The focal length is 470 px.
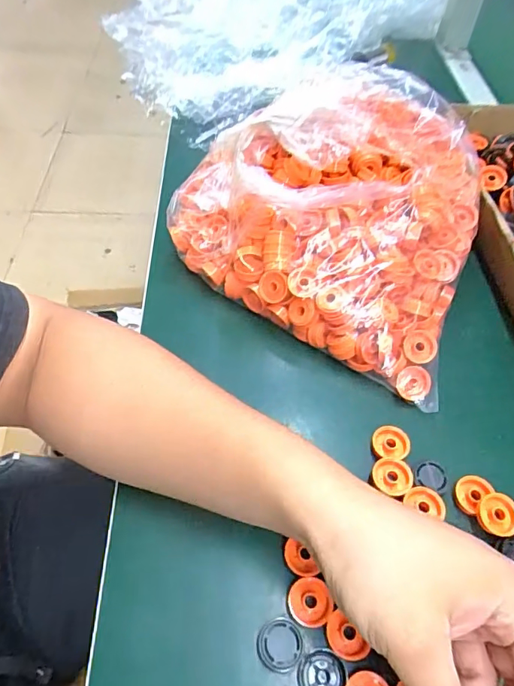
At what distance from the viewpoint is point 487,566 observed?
20.5cm

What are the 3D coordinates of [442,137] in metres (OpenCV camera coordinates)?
(0.168, -0.186, 0.430)

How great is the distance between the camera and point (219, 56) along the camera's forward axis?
0.624 metres

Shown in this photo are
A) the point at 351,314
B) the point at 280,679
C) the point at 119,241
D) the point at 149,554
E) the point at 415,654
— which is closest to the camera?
the point at 415,654

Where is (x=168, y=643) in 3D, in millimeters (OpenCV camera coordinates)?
(-51, 172, 272)

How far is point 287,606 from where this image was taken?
0.277 meters

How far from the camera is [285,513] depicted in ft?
0.769

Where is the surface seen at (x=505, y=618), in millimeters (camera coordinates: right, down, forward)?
(104, 116, 199)

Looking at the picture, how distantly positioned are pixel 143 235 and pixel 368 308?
1.282 metres

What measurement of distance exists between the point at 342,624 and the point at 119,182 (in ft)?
5.676

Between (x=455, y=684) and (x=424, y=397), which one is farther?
(x=424, y=397)

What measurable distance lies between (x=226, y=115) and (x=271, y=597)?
507 mm

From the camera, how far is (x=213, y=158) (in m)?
0.428

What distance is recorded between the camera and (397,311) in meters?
0.368

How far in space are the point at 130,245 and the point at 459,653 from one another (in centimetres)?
144.7

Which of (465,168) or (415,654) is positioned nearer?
(415,654)

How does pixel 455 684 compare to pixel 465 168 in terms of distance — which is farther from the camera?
pixel 465 168

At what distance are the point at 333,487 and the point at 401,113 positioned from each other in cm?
36.5

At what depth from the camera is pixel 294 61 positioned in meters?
0.631

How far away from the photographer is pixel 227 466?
25.3 centimetres

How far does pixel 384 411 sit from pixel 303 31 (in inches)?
22.00

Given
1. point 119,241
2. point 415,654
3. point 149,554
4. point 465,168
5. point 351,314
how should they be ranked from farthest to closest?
point 119,241, point 465,168, point 351,314, point 149,554, point 415,654

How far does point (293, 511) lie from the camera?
0.231 metres
